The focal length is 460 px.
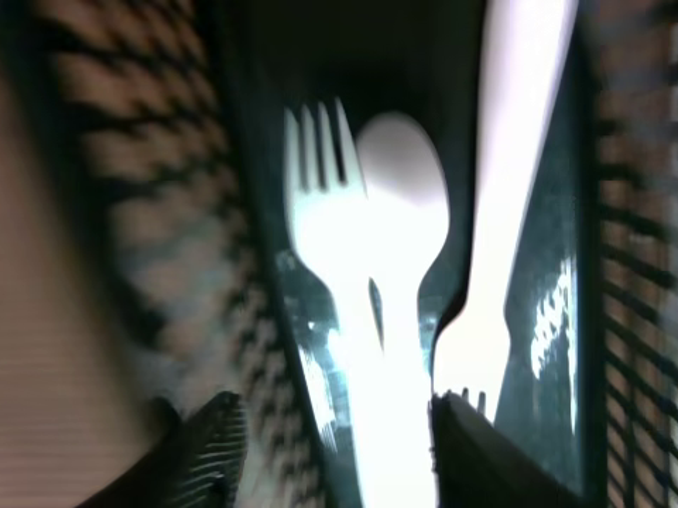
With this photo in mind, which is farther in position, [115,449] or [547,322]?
[115,449]

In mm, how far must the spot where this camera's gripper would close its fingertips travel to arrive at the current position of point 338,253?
74

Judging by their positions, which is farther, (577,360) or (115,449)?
(115,449)

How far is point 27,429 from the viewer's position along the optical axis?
0.197 m

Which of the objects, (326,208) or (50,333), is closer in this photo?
(326,208)

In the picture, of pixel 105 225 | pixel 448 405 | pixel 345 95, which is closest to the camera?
pixel 448 405

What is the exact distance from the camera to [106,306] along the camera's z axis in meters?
0.176

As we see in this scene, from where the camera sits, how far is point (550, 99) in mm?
141

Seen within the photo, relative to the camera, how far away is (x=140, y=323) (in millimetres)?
178

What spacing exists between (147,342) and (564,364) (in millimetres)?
159

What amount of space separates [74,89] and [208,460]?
0.445 feet

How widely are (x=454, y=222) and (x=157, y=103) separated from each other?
0.107m

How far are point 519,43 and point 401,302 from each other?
9.1cm

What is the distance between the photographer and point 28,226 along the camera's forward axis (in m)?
0.167

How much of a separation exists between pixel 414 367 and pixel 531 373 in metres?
0.043

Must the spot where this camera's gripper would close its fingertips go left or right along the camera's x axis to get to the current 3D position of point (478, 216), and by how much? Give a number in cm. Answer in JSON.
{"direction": "right", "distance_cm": 4.9}

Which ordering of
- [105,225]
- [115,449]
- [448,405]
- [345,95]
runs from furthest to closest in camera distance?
1. [115,449]
2. [105,225]
3. [345,95]
4. [448,405]

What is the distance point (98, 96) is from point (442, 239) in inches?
4.95

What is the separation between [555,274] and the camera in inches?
6.23

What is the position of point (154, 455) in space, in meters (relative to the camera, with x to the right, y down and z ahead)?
(-0.027, 0.029, 0.066)

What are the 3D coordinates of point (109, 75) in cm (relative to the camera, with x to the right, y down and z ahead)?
(-7.6, -5.9, 15.0)

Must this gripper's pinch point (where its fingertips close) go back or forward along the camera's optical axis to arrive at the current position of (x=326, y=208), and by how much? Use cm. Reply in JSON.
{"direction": "forward", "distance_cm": 6.0}

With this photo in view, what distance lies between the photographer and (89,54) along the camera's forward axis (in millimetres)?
148

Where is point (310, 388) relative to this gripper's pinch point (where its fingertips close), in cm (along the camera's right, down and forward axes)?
(-0.9, 1.9, 8.4)

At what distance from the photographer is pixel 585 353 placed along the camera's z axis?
16.7 cm

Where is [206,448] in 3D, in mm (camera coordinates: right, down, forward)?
(-22, 32, 75)

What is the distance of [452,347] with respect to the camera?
0.556 ft
